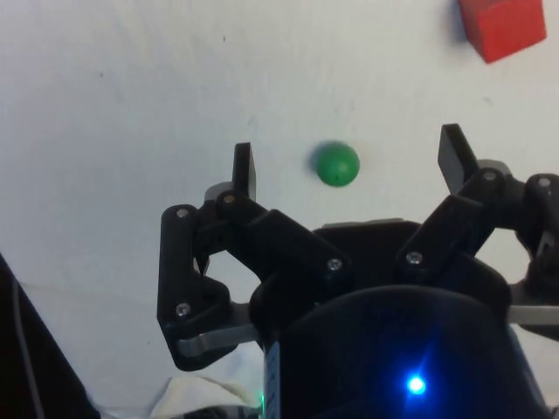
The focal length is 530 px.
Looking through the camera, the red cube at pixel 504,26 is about 415 millimeters away.
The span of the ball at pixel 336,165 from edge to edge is 41 millimeters.
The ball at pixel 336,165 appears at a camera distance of 507 millimeters.
